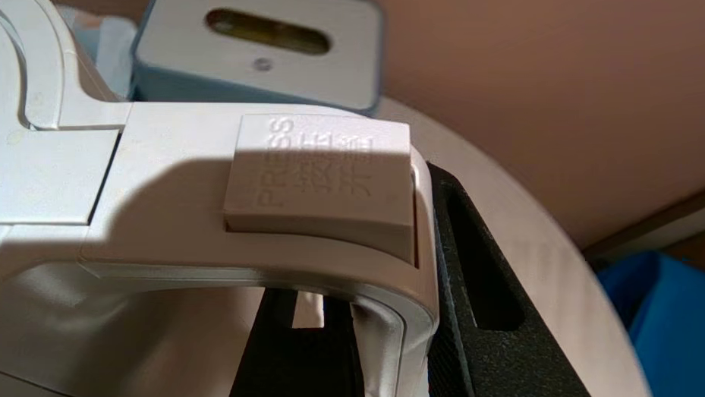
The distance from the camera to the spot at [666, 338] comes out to 23.7 inches.
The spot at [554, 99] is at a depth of 18.4 inches.
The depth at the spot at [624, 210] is 26.1 inches.
